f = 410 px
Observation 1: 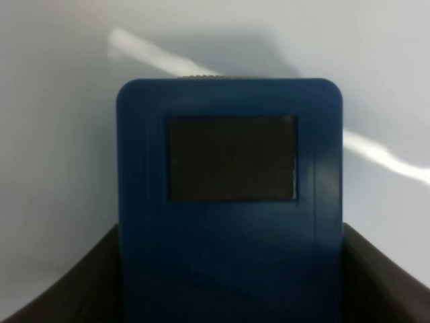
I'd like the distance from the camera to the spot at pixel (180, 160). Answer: ~9.2 cm
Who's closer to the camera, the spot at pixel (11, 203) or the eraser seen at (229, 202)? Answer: The eraser seen at (229, 202)
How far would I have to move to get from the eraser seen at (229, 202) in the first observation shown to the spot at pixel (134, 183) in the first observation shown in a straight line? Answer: ~2.2 cm
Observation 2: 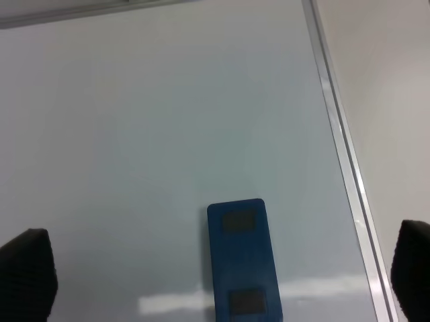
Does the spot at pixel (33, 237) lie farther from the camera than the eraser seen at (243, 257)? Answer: Nope
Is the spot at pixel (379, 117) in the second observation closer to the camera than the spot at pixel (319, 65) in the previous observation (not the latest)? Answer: Nope
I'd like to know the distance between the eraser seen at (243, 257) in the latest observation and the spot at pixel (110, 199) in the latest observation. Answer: ~15.6 cm
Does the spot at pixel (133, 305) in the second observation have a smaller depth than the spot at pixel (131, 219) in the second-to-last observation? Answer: Nope
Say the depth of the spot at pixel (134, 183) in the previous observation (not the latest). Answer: ~9.2 cm
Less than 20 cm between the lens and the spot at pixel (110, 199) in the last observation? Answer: Nope
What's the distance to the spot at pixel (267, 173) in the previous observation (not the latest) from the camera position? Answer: ~9.4 cm
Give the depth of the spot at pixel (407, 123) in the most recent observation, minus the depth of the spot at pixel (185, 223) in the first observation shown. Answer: 34.4 cm
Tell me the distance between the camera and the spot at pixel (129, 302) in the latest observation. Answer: ~37.1 cm
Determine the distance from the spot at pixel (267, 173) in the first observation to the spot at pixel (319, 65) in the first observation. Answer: ~7.4 cm
